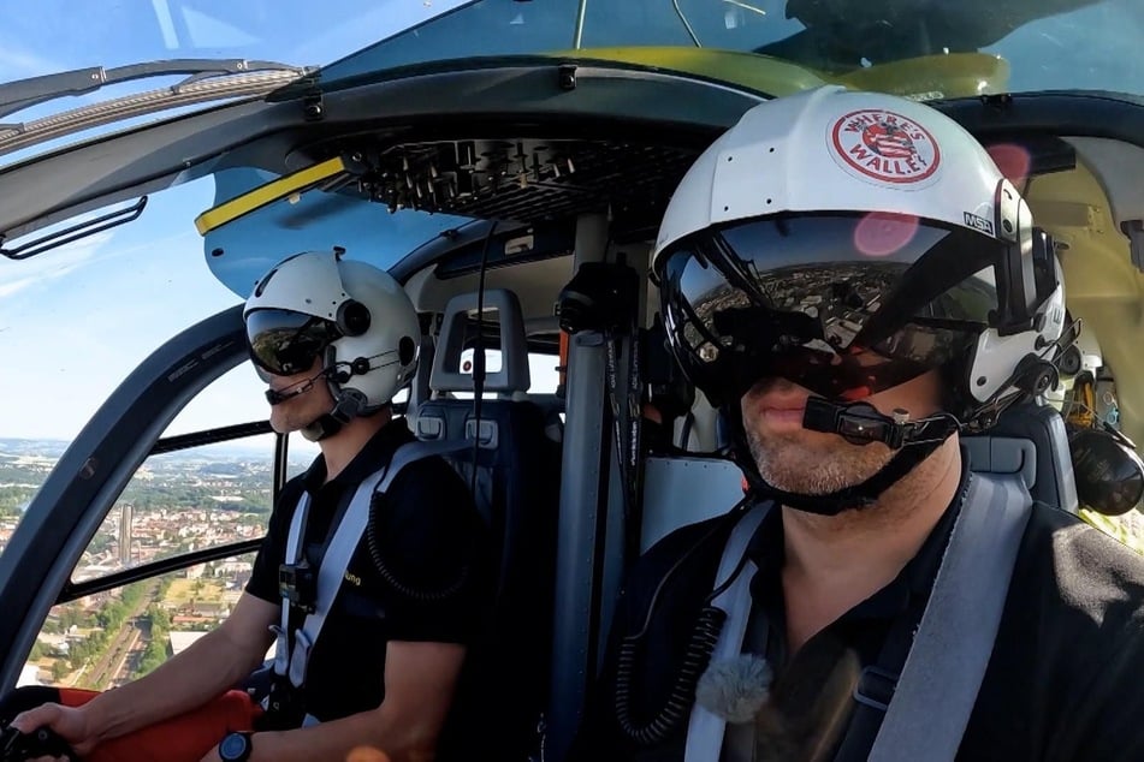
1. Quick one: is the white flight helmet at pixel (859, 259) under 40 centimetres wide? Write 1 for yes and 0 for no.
1
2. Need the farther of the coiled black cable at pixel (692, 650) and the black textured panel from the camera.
the black textured panel
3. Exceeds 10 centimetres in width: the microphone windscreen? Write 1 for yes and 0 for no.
0
